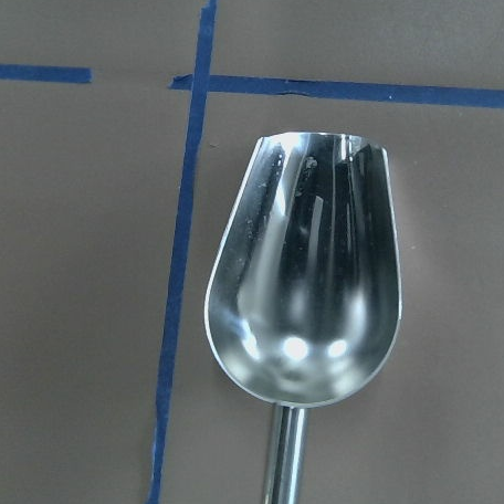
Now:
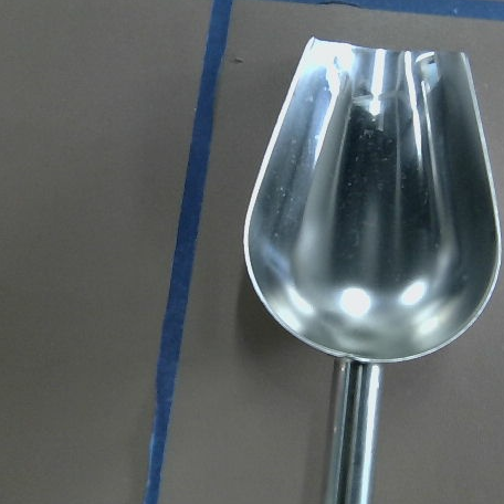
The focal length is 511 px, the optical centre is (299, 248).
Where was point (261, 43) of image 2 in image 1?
[230, 131]
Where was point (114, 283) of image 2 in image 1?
[122, 326]
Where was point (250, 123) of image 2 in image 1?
[222, 198]
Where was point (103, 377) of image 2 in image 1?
[117, 398]
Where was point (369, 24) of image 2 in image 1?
[318, 112]
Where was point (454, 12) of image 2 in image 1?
[390, 98]
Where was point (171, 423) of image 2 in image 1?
[168, 434]
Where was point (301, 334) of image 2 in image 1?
[246, 383]
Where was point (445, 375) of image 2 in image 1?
[377, 403]
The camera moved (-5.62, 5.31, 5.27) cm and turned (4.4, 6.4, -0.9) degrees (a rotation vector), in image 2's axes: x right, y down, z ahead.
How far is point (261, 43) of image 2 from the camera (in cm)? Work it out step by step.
Same point in image 1: (230, 131)
Lens distortion: small
With the camera's turn undone = (230, 131) rotated by (-4.4, -6.4, 0.9) degrees = (174, 168)
Shift in y = 168 - 43 = 125 px
Pixels from centre = 168 - 248 = -80 px
Depth = (focal length * move down - pixels from centre * move ahead) / shift = (511 * 5.31 - (-80) * 5.27) / 125 = (2713.41 - (-421.6)) / 125 = 3135.01 / 125 = 25.1 cm
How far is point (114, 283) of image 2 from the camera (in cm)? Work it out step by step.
Same point in image 1: (122, 326)
Lens distortion: small
With the camera's turn undone = (122, 326) rotated by (-4.4, -6.4, 0.9) degrees = (50, 368)
Shift in y = 368 - 283 = 85 px
Pixels from centre = 368 - 248 = 120 px
Depth = (focal length * move down - pixels from centre * move ahead) / shift = (511 * 5.31 - 120 * 5.27) / 85 = (2713.41 - 632.4) / 85 = 2081.01 / 85 = 24.5 cm
